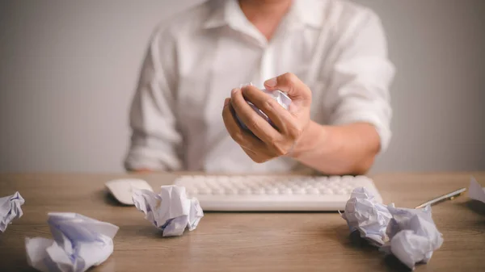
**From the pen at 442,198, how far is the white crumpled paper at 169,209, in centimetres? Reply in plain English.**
The direct distance between the pen at 442,198 and the white crumpled paper at 169,209 works out to 38.1 centimetres.

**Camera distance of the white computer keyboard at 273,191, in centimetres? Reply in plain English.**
The white computer keyboard at 273,191 has a depth from the camera of 91.6 centimetres.

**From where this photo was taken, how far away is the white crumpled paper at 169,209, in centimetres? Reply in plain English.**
The white crumpled paper at 169,209 has a depth from the camera of 80.0 centimetres.

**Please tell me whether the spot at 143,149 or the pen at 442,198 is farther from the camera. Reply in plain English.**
Between the spot at 143,149 and the pen at 442,198, the more distant from the lens is the spot at 143,149.

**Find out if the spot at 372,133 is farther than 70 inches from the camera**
no

